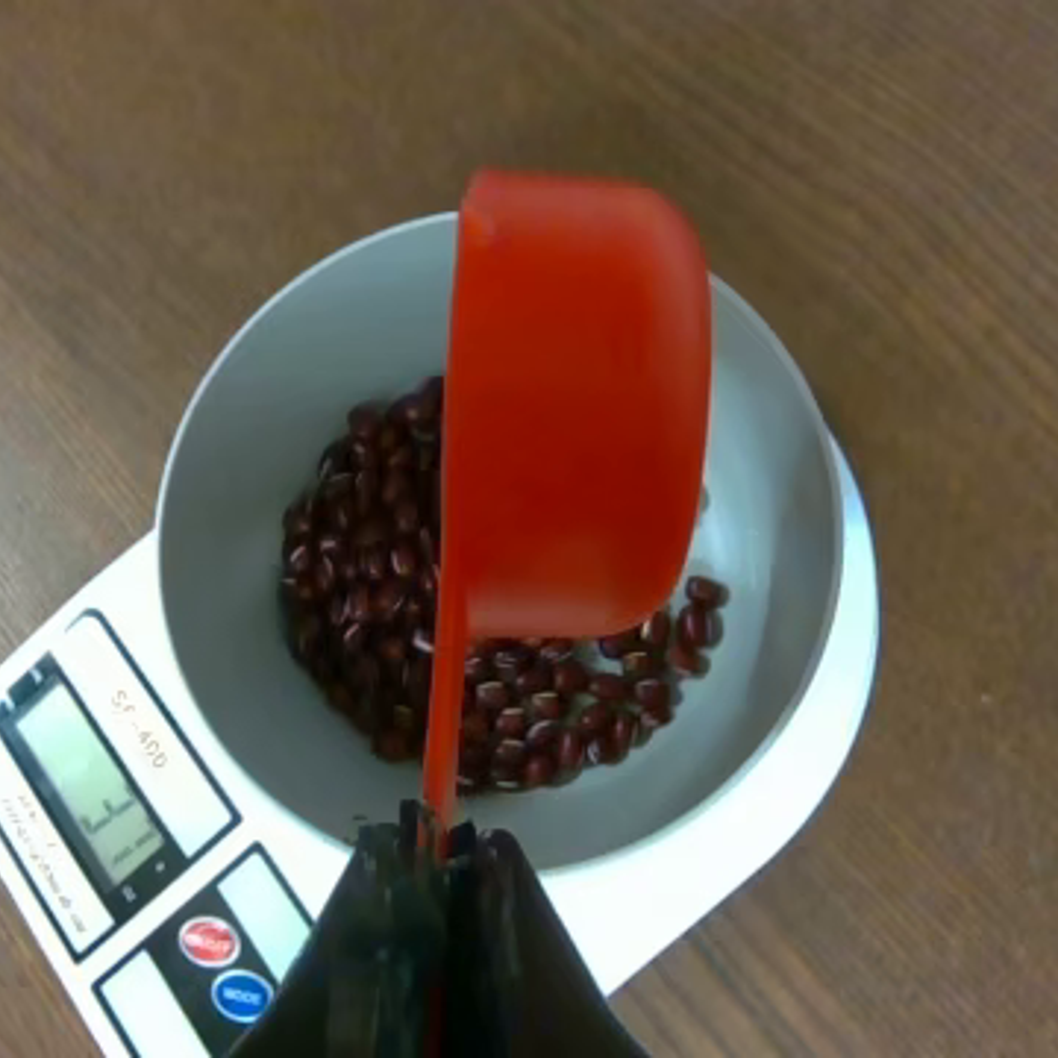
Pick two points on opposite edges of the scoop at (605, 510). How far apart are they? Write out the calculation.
Real span ≈ 2.8 cm
Edge pixels: (443, 500), (695, 517)
Span in pixels = √((695 - 443)² + (517 - 500)²) = 253 px
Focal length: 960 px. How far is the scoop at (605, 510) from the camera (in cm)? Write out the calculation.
Depth = focal length × real span / span in pixels = 960 × 2.8 / 253 = 10.6 cm
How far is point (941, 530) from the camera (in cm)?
23.6
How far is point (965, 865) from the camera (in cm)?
21.7
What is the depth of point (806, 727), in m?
0.194
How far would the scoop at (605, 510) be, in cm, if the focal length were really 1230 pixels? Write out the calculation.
Depth = focal length × real span / span in pixels = 1230 × 2.8 / 253 = 13.6 cm
